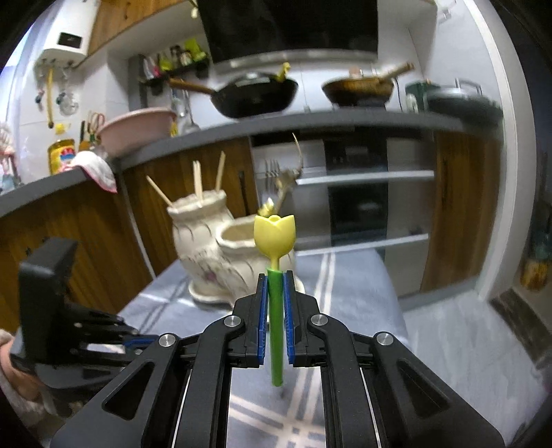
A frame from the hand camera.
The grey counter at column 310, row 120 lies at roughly 19.6 inches from the camera.
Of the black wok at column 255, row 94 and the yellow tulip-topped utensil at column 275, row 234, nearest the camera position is the yellow tulip-topped utensil.
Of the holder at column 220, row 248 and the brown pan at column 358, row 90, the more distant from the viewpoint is the brown pan.
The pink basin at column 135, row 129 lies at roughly 19.3 inches from the camera.
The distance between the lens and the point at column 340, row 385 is 1.8 inches.
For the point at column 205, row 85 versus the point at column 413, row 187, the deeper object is the point at column 205, row 85.
